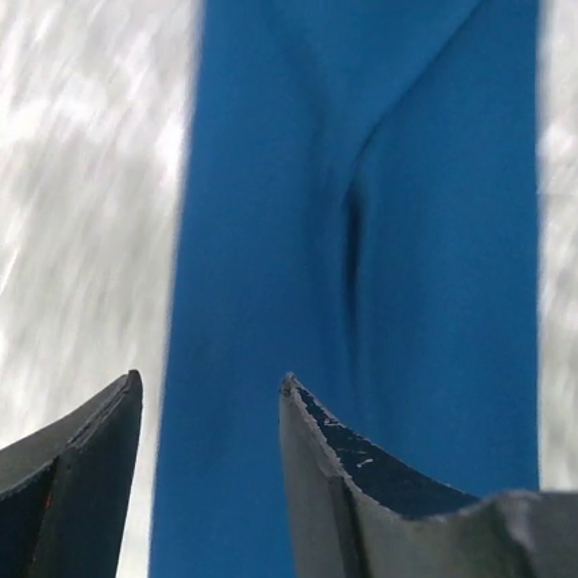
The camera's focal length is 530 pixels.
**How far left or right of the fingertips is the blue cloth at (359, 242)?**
right: 7.4 cm

